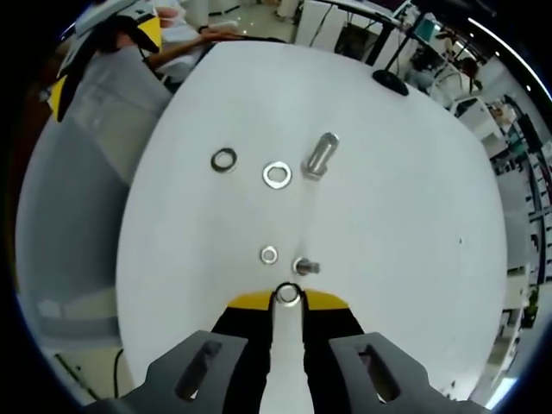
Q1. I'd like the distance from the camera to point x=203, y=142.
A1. 21.9 cm.

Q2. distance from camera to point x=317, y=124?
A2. 25.0 cm.

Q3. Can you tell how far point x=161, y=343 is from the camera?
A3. 14.3 cm.

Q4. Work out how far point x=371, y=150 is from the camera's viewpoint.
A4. 25.1 cm.

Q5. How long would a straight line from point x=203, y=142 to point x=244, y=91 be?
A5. 11.9 cm.

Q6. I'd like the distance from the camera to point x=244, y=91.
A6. 25.3 cm.

